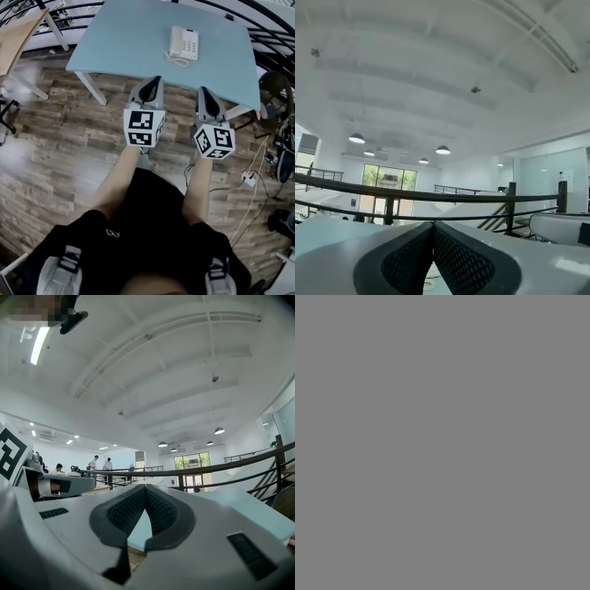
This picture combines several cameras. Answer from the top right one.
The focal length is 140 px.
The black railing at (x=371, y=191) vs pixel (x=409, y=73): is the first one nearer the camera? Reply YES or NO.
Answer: YES
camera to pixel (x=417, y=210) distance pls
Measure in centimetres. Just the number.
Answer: 705.7
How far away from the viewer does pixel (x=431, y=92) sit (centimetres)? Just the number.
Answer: 394.8
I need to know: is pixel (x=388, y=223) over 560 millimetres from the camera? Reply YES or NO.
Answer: YES
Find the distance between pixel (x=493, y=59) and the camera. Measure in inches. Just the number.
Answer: 104.9
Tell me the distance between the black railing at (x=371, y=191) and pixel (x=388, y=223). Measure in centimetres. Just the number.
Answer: 31.0
